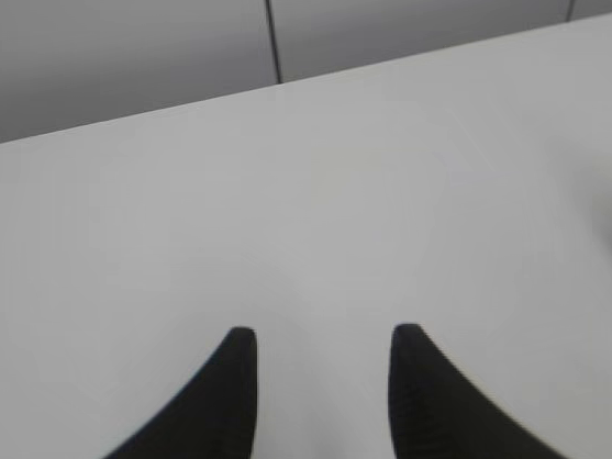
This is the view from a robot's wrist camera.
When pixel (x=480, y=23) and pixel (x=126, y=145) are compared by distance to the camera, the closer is pixel (x=126, y=145).
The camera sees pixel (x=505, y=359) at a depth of 0.329 m.
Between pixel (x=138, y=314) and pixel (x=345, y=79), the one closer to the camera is pixel (x=138, y=314).
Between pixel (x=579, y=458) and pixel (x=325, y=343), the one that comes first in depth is pixel (x=579, y=458).
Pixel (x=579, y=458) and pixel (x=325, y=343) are 0.151 m apart.
